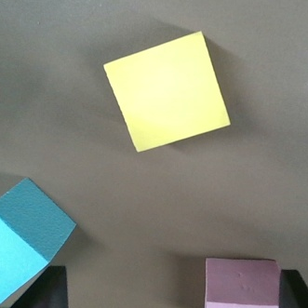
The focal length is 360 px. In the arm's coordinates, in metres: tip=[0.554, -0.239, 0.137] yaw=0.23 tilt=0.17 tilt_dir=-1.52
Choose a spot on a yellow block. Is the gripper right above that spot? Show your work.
Yellow block: at (165, 91)
Where the gripper would land: (188, 181)
Error right in the picture ≈ -0.010 m
Error up in the picture ≈ 0.080 m
Picture right, in the arm's axes = (cos(yaw), sin(yaw)) = (cos(0.23), sin(0.23)) = (0.974, 0.228)
Picture up, in the arm's axes = (-sin(yaw), cos(yaw)) = (-0.228, 0.974)
Move = error right · picture right + error up · picture up = -0.010 · (0.974, 0.228) + 0.080 · (-0.228, 0.974) = (-0.028, 0.076) m
Target = tip + move = (0.554, -0.239) + (-0.028, 0.076) = (0.526, -0.163) m
Distance to move = √((-0.028)² + 0.076²) = 0.081 m
Lined up (within 0.02 m)? 0.081 ≥ 0.02, so no
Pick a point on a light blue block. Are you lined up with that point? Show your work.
Light blue block: at (3, 241)
Where the gripper would land: (188, 181)
Error right in the picture ≈ -0.134 m
Error up in the picture ≈ -0.026 m
Picture right, in the arm's axes = (cos(yaw), sin(yaw)) = (cos(0.23), sin(0.23)) = (0.974, 0.228)
Picture up, in the arm's axes = (-sin(yaw), cos(yaw)) = (-0.228, 0.974)
Move = error right · picture right + error up · picture up = -0.134 · (0.974, 0.228) + (-0.026) · (-0.228, 0.974) = (-0.125, -0.056) m
Target = tip + move = (0.554, -0.239) + (-0.125, -0.056) = (0.429, -0.295) m
Distance to move = √((-0.125)² + (-0.056)²) = 0.137 m
Lined up (within 0.02 m)? 0.137 ≥ 0.02, so no
